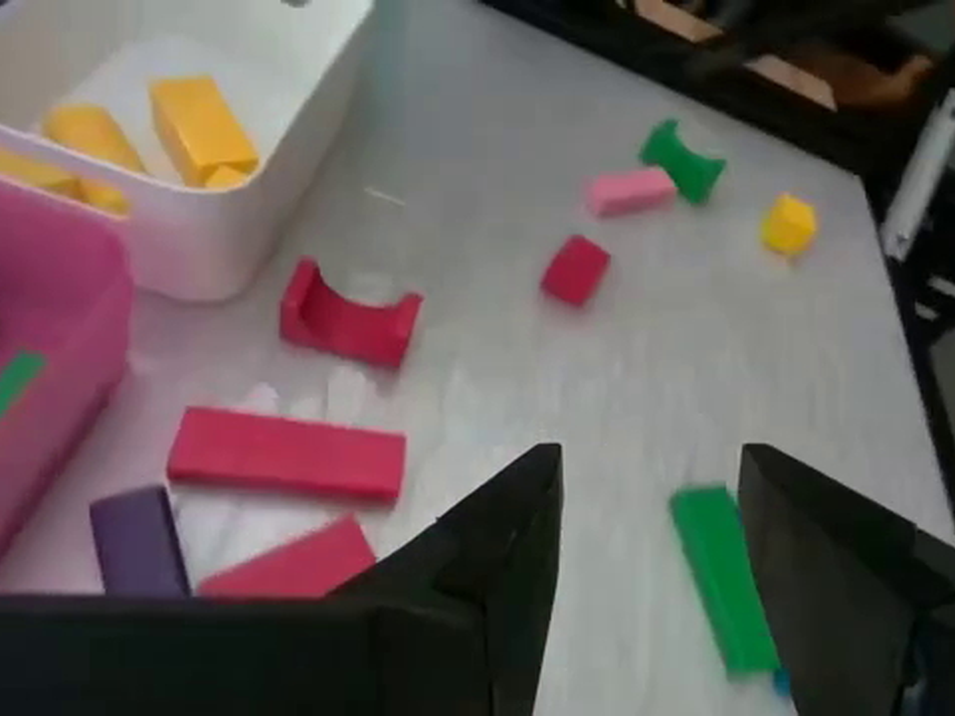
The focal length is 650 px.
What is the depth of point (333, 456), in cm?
27.4
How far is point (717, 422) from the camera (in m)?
0.388
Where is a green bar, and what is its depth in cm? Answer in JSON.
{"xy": [719, 583], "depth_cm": 31.1}
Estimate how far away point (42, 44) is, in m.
0.312
